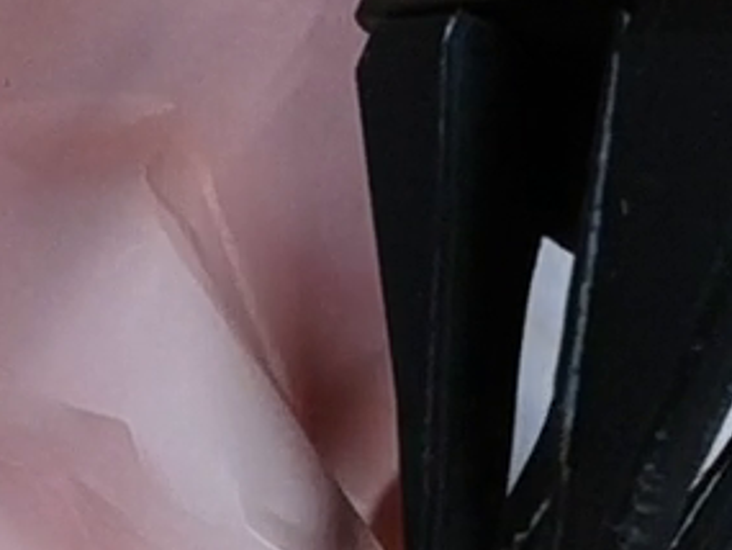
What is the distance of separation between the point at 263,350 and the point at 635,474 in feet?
0.279

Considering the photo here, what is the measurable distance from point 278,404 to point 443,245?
53 mm

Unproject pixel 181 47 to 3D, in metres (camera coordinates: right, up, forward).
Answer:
(-0.033, 0.040, 0.156)

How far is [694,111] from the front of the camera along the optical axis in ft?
0.236

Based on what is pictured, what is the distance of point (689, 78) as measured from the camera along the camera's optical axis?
73 mm

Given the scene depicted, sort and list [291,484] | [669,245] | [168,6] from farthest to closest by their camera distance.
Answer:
[168,6] > [291,484] > [669,245]

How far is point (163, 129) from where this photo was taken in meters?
0.156

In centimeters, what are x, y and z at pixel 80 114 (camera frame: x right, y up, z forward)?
(-5.0, 2.8, 15.2)

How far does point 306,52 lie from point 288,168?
2.0 centimetres

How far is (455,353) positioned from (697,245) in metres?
0.031

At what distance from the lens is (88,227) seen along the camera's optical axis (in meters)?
0.143

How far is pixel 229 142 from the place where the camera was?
0.160 metres

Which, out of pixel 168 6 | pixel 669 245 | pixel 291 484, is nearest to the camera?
pixel 669 245

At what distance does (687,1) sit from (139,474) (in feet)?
0.323

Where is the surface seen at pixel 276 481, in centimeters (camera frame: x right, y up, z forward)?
(-1.3, -3.0, 13.0)

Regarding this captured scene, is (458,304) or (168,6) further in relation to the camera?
(168,6)

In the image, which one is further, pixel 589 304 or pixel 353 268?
pixel 353 268

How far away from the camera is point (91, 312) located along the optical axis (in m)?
0.137

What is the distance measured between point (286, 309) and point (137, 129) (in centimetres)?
4.1

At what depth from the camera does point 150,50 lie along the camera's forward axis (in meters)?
0.155

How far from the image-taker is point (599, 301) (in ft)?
0.258

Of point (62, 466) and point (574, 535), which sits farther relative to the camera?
point (62, 466)

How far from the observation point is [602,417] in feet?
0.257
